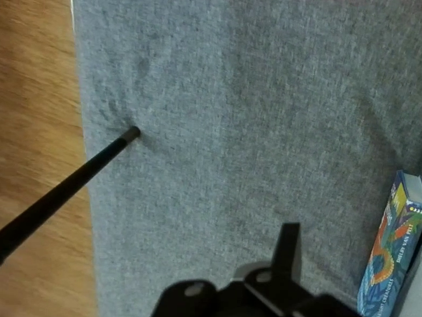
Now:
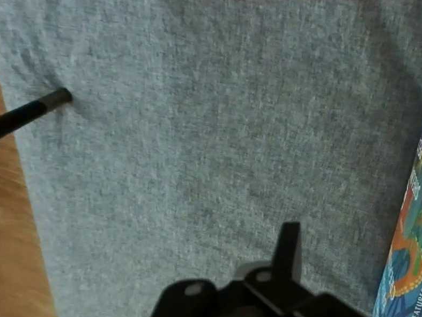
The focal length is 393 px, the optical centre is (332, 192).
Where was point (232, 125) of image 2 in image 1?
[266, 165]
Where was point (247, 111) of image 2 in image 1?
[277, 156]
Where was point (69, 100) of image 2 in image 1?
[139, 135]
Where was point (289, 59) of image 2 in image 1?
[309, 127]
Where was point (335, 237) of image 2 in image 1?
[333, 244]
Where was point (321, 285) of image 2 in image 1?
[322, 277]
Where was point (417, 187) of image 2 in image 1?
[390, 217]
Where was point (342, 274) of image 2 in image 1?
[336, 269]
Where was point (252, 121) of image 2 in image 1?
[281, 163]
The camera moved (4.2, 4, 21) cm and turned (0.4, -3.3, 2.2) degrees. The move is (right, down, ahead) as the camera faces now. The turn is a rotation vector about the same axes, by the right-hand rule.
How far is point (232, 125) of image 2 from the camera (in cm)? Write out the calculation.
Same point in image 1: (266, 165)
Lens distortion: small
With the camera's turn undone = (266, 165) rotated by (-0.4, 3.3, -2.2) degrees = (288, 170)
Shift in x = 288 − 232 = 56 px
Pixels from centre = 288 − 332 = -44 px
Depth = (focal length × move right − pixels from centre × move ahead) / shift = (393 × 4.2 − (-44) × 21) / 56 = (1650.6 − (-924)) / 56 = 2574.6 / 56 = 46.0 cm
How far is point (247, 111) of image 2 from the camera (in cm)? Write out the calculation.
Same point in image 1: (277, 156)
Lens distortion: small
With the camera's turn undone = (277, 156) rotated by (-0.4, 3.3, -2.2) degrees = (299, 161)
Shift in x = 299 − 247 = 52 px
Pixels from centre = 299 − 332 = -33 px
Depth = (focal length × move right − pixels from centre × move ahead) / shift = (393 × 4.2 − (-33) × 21) / 52 = (1650.6 − (-693)) / 52 = 2343.6 / 52 = 45.1 cm
